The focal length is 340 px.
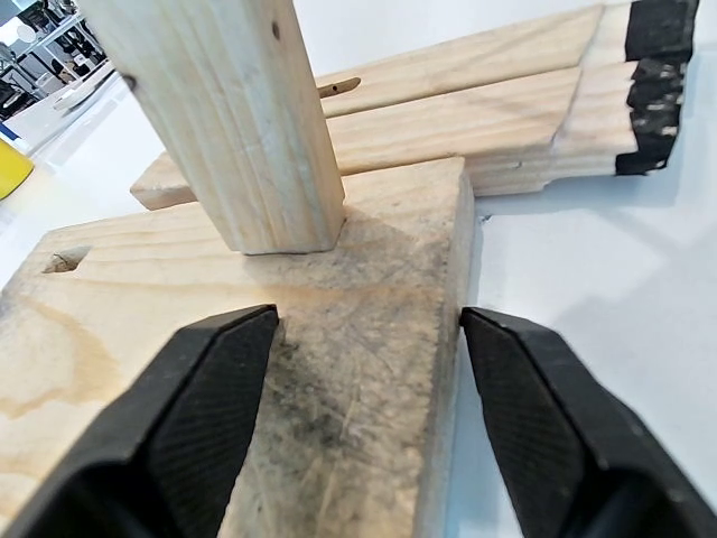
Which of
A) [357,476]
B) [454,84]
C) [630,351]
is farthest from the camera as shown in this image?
[454,84]

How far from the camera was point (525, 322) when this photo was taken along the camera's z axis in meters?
0.076

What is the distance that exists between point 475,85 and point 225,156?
0.355 feet

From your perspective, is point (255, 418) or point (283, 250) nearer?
point (255, 418)

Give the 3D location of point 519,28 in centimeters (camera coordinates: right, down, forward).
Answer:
(6.9, -11.8, 15.2)

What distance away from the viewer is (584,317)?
4.03 inches

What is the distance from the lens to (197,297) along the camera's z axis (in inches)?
4.86

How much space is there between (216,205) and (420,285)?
0.232ft

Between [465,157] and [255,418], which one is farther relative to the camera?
[465,157]

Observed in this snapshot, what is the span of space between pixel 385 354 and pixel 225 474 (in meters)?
0.043

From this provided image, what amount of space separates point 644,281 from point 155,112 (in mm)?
149

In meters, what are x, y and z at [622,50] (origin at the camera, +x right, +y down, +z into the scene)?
(0.102, -0.096, 0.133)

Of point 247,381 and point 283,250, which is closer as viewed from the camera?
point 247,381

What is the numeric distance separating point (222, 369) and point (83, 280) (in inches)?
5.54

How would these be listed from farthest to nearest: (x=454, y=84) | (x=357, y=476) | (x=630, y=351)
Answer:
(x=454, y=84) → (x=630, y=351) → (x=357, y=476)

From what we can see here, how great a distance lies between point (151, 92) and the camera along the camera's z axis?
0.293 ft

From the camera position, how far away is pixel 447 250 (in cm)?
9.5

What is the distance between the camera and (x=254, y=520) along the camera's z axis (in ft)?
0.248

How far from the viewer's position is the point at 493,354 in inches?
3.08

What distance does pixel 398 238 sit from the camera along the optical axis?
0.104m

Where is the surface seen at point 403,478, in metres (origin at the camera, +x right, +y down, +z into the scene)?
(0.008, 0.037, 0.069)

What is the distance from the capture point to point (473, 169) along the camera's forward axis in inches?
4.70

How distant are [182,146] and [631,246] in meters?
0.141
